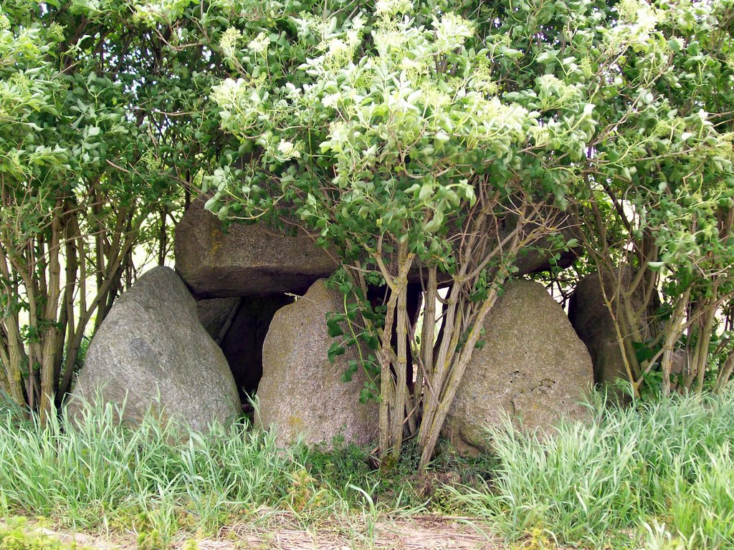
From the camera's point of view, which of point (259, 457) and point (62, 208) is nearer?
point (259, 457)

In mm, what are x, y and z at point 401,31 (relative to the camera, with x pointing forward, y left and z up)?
(2918, -152, 1091)

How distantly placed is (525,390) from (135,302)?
8.56 ft

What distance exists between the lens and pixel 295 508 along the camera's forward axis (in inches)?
132

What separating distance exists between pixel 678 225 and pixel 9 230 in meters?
3.78

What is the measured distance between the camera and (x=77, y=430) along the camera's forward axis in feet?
13.4

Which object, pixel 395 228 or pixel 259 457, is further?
pixel 259 457

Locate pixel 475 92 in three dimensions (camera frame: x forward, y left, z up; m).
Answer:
(2.81, -0.47, 0.79)

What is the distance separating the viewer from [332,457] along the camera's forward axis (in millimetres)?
3842

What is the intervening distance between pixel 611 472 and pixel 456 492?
798 millimetres

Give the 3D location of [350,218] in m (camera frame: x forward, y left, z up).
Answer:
(3.12, 0.08, 0.27)

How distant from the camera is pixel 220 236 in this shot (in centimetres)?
449

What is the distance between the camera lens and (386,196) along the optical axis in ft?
9.41

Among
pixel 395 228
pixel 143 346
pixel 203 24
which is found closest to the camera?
pixel 395 228

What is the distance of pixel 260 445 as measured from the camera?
3777 millimetres

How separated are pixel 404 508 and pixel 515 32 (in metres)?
2.59

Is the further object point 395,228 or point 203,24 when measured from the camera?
point 203,24

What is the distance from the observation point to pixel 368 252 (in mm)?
3439

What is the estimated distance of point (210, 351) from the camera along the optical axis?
4527mm

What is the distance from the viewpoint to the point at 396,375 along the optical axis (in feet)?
13.6

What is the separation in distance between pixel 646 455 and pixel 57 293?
12.5ft

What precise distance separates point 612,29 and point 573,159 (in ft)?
2.95

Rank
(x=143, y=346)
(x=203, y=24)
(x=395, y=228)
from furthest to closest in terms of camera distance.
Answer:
(x=143, y=346) > (x=203, y=24) > (x=395, y=228)
